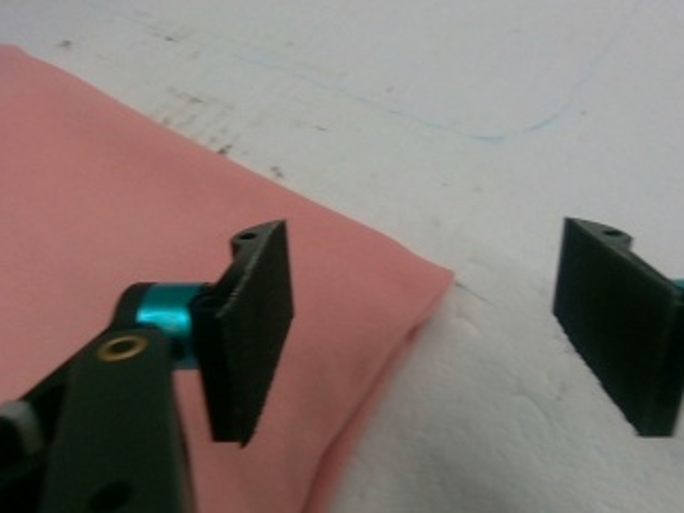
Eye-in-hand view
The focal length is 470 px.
the surface at (531, 110) camera range (centimeters):
19.4
nearer to lens (the surface at (35, 159) / the surface at (37, 296)):
surface at (37, 296)
depth of the surface at (349, 212) (centimeters):
18.0
farther object (the surface at (573, 261) | the surface at (578, 445)):
surface at (578, 445)
the surface at (432, 445) depth from viewpoint (centimeters):
12.5
distance the surface at (432, 445) to the surface at (35, 159) (centimeters):
22.9
the surface at (578, 445) to the surface at (37, 296) dist (centimeters):
19.0
